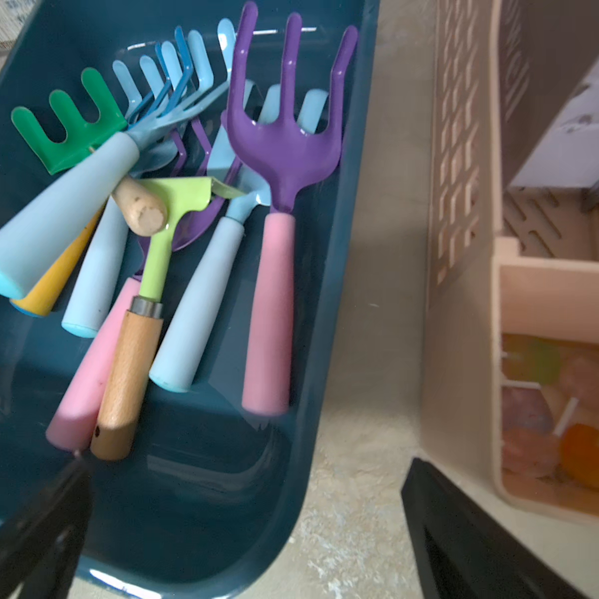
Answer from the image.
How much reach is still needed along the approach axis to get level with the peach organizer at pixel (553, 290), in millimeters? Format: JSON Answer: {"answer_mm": 39}
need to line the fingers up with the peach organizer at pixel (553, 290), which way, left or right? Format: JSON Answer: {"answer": "right"}
